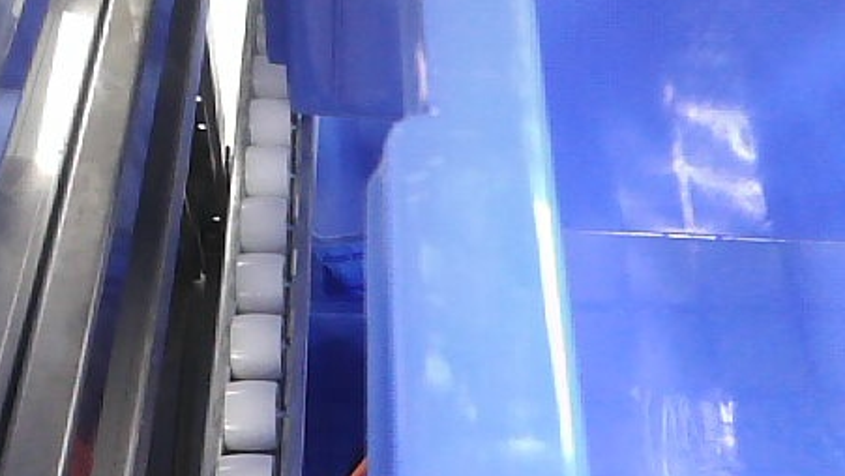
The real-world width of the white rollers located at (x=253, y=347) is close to 0.9 inches.
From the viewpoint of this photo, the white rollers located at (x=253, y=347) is 16.1 inches away.
